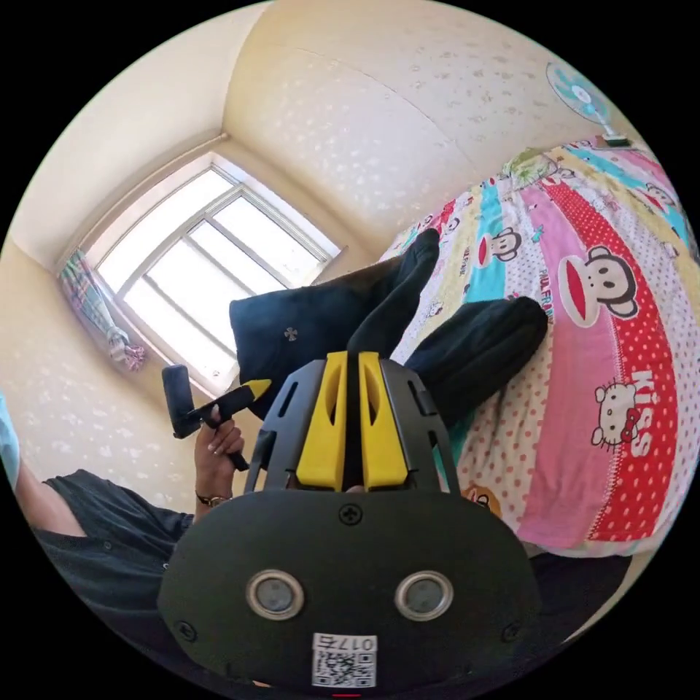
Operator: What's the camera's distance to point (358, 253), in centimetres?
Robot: around 208.7 cm
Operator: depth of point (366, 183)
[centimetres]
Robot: around 146.8 cm
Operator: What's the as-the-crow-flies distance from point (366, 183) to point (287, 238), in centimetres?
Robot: around 103.0 cm
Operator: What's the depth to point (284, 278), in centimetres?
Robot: around 192.8 cm
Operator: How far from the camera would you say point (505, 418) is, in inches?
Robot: around 9.2 in
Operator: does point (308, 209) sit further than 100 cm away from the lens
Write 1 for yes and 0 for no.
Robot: 1
